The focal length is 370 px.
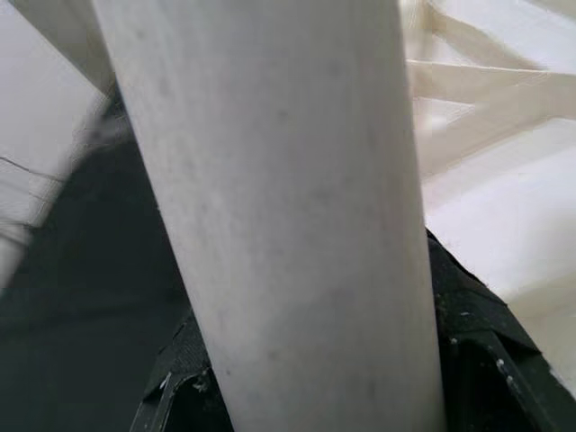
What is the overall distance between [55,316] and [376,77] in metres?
0.296

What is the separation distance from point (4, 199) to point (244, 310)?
0.456 metres

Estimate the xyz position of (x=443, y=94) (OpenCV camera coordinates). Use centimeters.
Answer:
(11.8, -9.2, 28.3)

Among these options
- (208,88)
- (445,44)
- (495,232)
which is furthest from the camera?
(445,44)

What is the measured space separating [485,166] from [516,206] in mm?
37

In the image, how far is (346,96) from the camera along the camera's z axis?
0.050 metres

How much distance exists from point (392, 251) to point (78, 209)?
365 mm

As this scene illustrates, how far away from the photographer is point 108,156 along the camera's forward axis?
396 millimetres

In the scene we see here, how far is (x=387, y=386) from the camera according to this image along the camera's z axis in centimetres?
5.5

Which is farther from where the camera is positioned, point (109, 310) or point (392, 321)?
point (109, 310)

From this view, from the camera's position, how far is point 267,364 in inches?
2.14

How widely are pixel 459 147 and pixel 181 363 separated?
9.47 inches

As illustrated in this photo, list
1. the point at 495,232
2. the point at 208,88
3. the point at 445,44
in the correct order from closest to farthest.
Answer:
the point at 208,88 → the point at 495,232 → the point at 445,44

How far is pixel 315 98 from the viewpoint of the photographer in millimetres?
49

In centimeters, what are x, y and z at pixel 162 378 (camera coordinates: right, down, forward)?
(-2.2, 2.8, 6.2)

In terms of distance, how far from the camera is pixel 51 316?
265 mm

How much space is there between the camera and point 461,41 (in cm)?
31.6

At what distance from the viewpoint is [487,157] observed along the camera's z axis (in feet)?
0.785

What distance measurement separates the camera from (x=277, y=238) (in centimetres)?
5.1

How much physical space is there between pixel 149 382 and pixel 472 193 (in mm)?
216

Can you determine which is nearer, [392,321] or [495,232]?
[392,321]

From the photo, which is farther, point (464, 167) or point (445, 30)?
point (445, 30)

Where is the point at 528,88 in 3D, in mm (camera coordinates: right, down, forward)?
(162, -84, 248)
